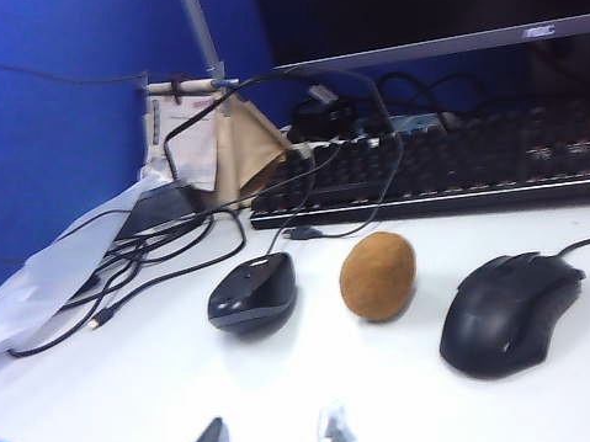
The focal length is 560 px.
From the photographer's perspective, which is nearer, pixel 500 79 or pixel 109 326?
pixel 109 326

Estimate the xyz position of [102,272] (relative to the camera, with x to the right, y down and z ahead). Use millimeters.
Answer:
(-210, 57, 632)

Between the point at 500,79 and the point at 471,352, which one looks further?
the point at 500,79

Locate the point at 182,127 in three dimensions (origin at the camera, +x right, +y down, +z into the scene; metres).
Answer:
(-0.132, -0.111, 0.668)

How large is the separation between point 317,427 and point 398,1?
1.338 ft

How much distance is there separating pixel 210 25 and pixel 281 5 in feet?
0.777

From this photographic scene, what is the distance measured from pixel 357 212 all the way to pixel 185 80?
0.939 ft

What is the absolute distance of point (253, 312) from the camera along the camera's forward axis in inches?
16.40

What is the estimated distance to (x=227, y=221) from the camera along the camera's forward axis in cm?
66.8

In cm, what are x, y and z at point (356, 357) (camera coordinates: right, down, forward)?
(4.3, 9.4, 38.7)

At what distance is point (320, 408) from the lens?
1.165 feet

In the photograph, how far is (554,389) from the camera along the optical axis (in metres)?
0.313

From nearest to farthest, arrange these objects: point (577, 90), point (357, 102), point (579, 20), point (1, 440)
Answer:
point (1, 440), point (579, 20), point (577, 90), point (357, 102)

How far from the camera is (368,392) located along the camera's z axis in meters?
0.355

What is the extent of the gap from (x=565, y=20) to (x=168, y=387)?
1.454 ft

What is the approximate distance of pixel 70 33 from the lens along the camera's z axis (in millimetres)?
690

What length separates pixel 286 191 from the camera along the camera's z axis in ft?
1.989

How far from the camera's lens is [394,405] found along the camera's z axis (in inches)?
13.35

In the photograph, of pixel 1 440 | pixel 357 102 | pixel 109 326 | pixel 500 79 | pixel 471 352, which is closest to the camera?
pixel 471 352

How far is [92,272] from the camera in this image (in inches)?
24.73

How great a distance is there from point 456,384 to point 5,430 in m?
0.328

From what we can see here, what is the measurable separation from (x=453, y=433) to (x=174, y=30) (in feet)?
2.275

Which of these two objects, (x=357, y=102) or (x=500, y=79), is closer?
(x=500, y=79)
